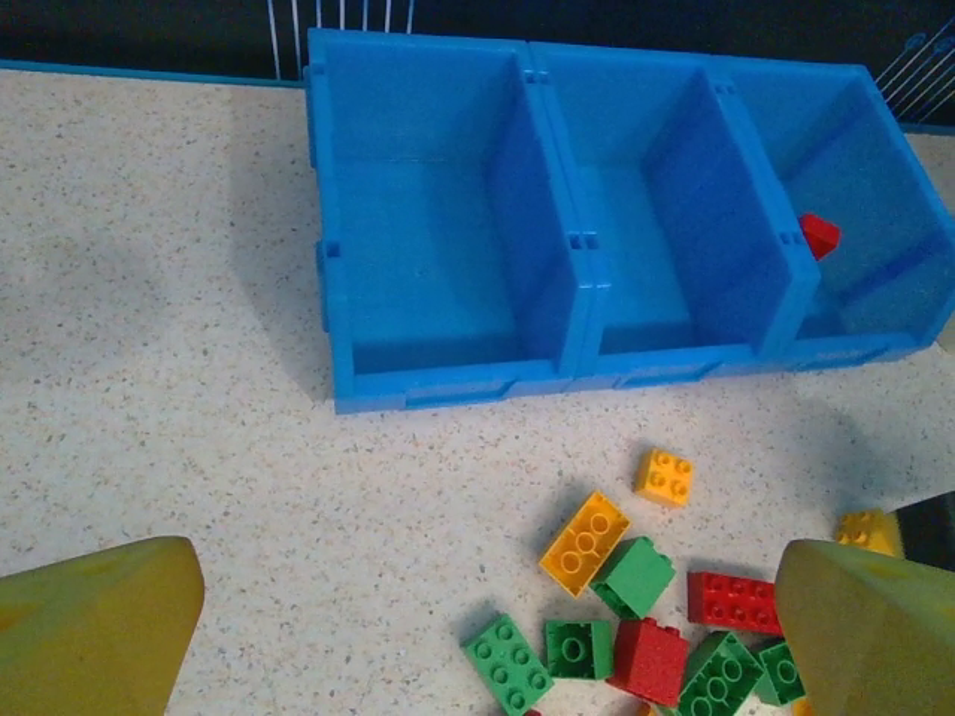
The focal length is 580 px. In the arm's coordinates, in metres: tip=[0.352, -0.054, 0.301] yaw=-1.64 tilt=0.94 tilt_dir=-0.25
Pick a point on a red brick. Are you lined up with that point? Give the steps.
Red brick: pixel (648, 649)
Going straight down, the gripper lands at: (374, 617)
Gap right in the picture ≈ 0.160 m
Gap up in the picture ≈ -0.016 m
Picture right, in the arm's axes = (cos(yaw), sin(yaw)) = (cos(-1.64), sin(-1.64)) = (-0.069, -0.998)
Picture up, in the arm's axes = (-sin(yaw), cos(yaw)) = (0.998, -0.069)
Move = gap right × picture right + gap up × picture up = 0.160 × (-0.069, -0.998) + (-0.016) × (0.998, -0.069) = (-0.027, -0.159) m
New position = tip + move = (0.352, -0.054) + (-0.027, -0.159) = (0.325, -0.213) m
Distance to move = √((-0.027)² + (-0.159)²) = 0.161 m
Lined up (within 0.02 m)? 0.161 ≥ 0.02, so no
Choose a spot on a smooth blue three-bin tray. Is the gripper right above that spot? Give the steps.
Smooth blue three-bin tray: pixel (555, 217)
Going straight down, the gripper lands at: (374, 617)
Gap right in the picture ≈ 0.085 m
Gap up in the picture ≈ 0.226 m
Picture right, in the arm's axes = (cos(yaw), sin(yaw)) = (cos(-1.64), sin(-1.64)) = (-0.069, -0.998)
Picture up, in the arm's axes = (-sin(yaw), cos(yaw)) = (0.998, -0.069)
Move = gap right × picture right + gap up × picture up = 0.085 × (-0.069, -0.998) + 0.226 × (0.998, -0.069) = (0.220, -0.100) m
New position = tip + move = (0.352, -0.054) + (0.220, -0.100) = (0.572, -0.154) m
Distance to move = √(0.220² + (-0.100)²) = 0.242 m
Lined up (within 0.02 m)? 0.242 ≥ 0.02, so no
